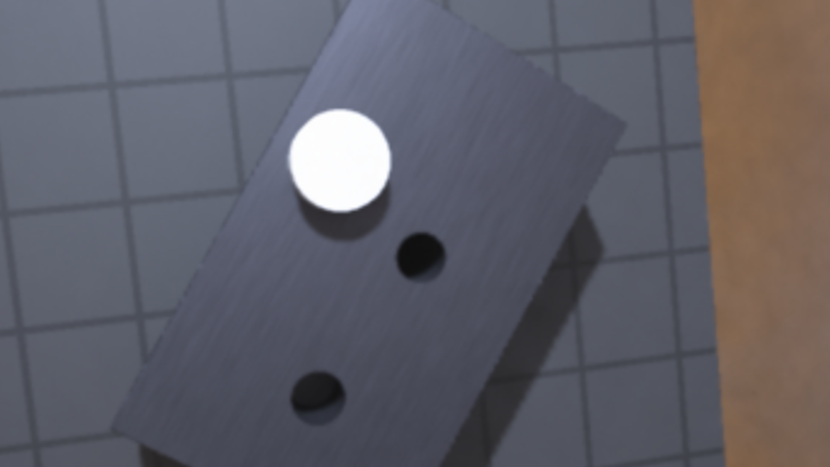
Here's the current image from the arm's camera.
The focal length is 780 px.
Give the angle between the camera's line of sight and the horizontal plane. About 76 degrees
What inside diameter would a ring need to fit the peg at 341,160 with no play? About 2.9 cm
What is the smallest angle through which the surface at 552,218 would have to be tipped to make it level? About 0 degrees
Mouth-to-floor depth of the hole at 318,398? About 2.6 cm
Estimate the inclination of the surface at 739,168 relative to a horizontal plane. About 90 degrees
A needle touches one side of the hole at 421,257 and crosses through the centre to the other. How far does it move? About 1.7 cm
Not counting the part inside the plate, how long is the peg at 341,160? About 1.2 cm
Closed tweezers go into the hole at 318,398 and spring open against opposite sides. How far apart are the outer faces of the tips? About 1.8 cm
